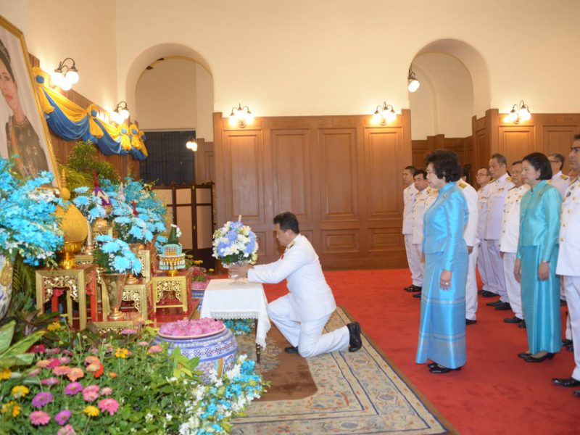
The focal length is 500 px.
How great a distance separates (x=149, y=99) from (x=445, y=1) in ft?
29.5

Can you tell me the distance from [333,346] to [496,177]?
3.59 metres

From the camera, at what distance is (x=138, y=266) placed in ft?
13.0

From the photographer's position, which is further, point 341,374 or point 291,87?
point 291,87

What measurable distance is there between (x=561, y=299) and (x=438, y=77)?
8.56 meters

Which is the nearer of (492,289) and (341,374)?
(341,374)

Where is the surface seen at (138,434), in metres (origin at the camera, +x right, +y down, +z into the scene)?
(-0.61, 0.87, 1.99)

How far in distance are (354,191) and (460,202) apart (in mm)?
6108

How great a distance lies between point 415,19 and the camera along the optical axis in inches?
380

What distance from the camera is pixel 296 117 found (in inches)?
376

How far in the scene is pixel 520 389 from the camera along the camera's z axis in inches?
135

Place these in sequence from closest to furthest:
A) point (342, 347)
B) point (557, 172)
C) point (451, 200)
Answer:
point (451, 200) < point (342, 347) < point (557, 172)

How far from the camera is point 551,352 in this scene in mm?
3906

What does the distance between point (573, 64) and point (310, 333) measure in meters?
8.94

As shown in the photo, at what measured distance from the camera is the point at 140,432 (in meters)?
2.01

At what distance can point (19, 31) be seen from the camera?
5.14 metres

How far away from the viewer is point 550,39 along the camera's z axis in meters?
9.84

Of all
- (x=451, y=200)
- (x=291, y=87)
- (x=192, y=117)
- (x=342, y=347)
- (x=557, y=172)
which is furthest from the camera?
(x=192, y=117)

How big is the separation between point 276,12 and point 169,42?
6.94ft

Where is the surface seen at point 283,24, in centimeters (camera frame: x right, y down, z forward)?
(-12, -370, 949)

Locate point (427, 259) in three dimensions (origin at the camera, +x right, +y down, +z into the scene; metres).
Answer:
(1.06, 0.32, 3.81)

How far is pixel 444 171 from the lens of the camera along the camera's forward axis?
3.72 metres
